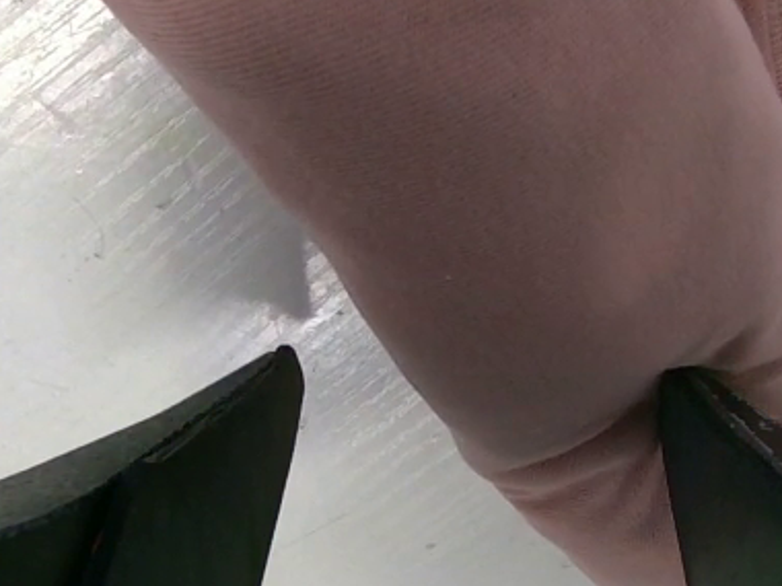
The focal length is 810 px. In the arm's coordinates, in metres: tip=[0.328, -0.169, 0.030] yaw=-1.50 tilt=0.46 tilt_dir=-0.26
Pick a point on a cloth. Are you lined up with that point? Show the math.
Cloth: at (542, 38)
Going straight down, the gripper lands at: (477, 374)
Error right in the picture ≈ 0.008 m
Error up in the picture ≈ 0.064 m
Picture right, in the arm's axes = (cos(yaw), sin(yaw)) = (cos(-1.50), sin(-1.50)) = (0.071, -0.997)
Picture up, in the arm's axes = (-sin(yaw), cos(yaw)) = (0.997, 0.071)
Move = error right × picture right + error up × picture up = 0.008 × (0.071, -0.997) + 0.064 × (0.997, 0.071) = (0.064, -0.003) m
Target = tip + move = (0.328, -0.169) + (0.064, -0.003) = (0.392, -0.172) m
Distance to move = √(0.064² + (-0.003)²) = 0.064 m
Lined up (within 0.02 m)? 0.064 ≥ 0.02, so no
